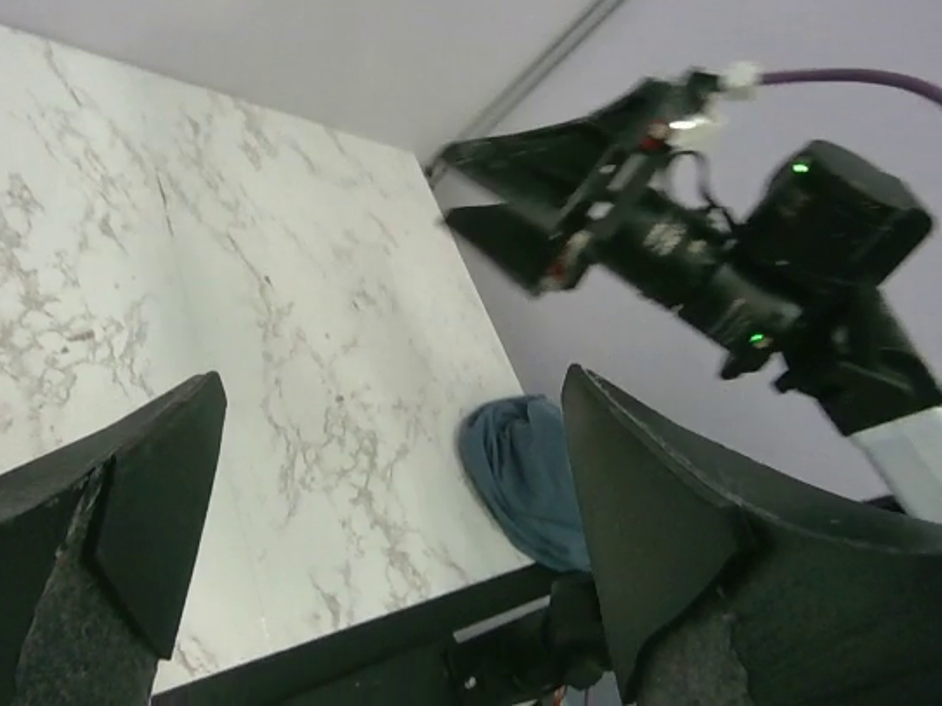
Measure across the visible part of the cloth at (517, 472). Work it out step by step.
True size ≈ 19.7 cm
Edges: (504, 399), (534, 559)
Size in pixels = √((534 − 504)² + (559 − 399)²) = 163 px
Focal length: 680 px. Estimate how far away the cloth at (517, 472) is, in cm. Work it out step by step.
Depth = focal length × true size ÷ size in pixels = 680 × 19.7 ÷ 163 = 82.2 cm
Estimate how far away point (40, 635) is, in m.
0.07
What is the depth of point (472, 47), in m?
1.04
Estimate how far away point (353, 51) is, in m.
0.97
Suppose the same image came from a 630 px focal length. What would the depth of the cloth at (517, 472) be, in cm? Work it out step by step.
Depth = focal length × true size ÷ size in pixels = 630 × 19.7 ÷ 163 = 76.1 cm
